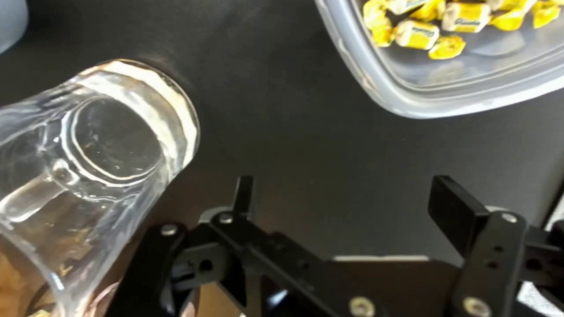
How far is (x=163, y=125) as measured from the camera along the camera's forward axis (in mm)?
197

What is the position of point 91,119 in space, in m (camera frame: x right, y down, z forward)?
(-0.133, -0.028, 0.223)

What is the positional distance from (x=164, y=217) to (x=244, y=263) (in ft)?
0.691

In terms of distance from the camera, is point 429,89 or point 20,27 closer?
point 429,89

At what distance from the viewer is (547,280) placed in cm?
11.4

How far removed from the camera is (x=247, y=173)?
10.16 inches

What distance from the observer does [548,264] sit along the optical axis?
113mm

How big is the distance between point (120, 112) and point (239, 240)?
6.67 inches

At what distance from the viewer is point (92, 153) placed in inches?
8.97

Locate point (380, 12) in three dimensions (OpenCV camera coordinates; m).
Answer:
(0.055, -0.084, 0.186)

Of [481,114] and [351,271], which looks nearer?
[351,271]

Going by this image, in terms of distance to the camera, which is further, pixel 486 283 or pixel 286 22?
pixel 286 22

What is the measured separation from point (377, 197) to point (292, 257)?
0.187m

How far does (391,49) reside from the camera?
0.199 m

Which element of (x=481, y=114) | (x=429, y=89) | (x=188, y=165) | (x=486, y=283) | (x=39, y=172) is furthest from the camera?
(x=188, y=165)

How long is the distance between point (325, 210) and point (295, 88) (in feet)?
0.347

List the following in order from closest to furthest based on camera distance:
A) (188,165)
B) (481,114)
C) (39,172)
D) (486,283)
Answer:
(486,283) < (39,172) < (481,114) < (188,165)

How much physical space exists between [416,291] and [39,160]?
0.217 m

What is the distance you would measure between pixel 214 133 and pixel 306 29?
99mm

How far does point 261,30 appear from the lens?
208 mm

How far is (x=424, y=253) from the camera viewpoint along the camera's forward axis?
0.929 feet

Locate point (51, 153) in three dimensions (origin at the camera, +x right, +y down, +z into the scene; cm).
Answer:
(-14.7, -0.4, 20.5)

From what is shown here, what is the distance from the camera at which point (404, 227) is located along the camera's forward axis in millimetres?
272
